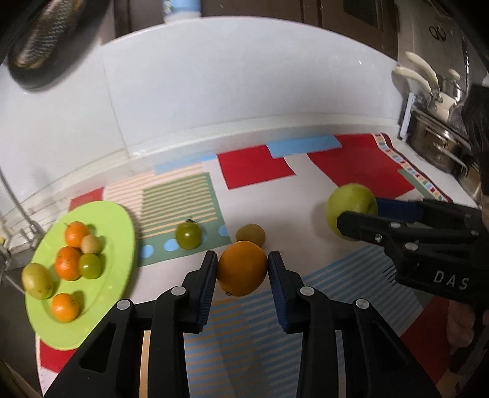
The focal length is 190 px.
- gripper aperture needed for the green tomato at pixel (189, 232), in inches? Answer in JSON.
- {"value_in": 1.1}
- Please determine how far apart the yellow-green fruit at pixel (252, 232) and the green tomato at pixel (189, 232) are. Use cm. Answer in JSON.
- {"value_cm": 6.0}
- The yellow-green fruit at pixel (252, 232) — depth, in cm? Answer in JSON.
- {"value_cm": 17.0}
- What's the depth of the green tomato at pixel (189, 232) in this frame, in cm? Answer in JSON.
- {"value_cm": 17.5}
